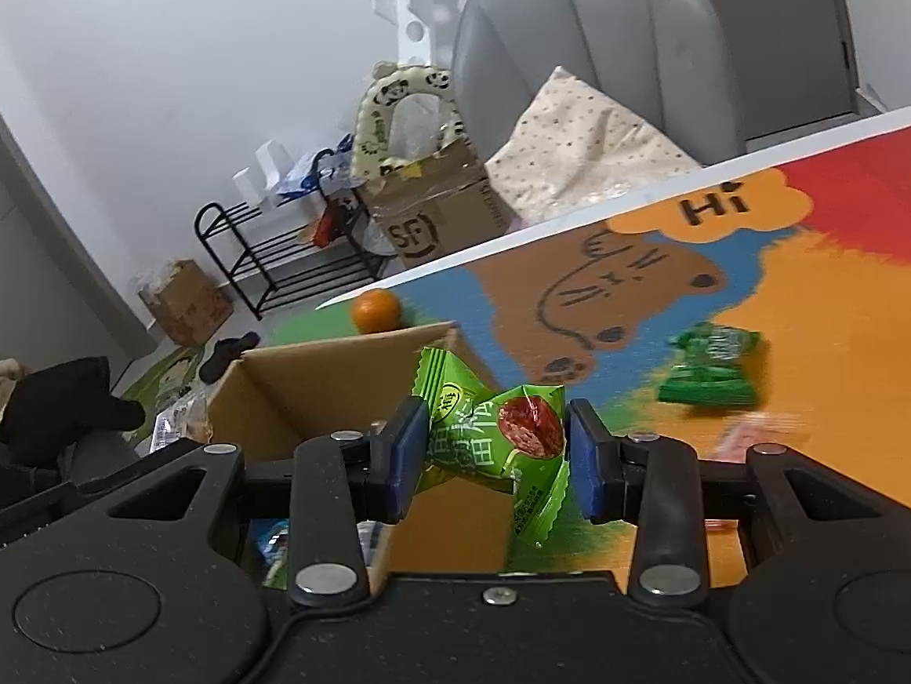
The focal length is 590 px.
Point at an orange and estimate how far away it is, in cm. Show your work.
Pixel: (375, 311)
Opposite edges: (351, 317), (402, 306)
Size in pixels = √((402 - 351)² + (317 - 306)²) = 52 px
Physical size ≈ 4.3 cm
Depth = focal length · physical size / size in pixels = 590 · 4.3 / 52 = 48.8 cm
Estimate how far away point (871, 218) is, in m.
0.345
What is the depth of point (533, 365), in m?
0.375
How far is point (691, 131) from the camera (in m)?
0.889
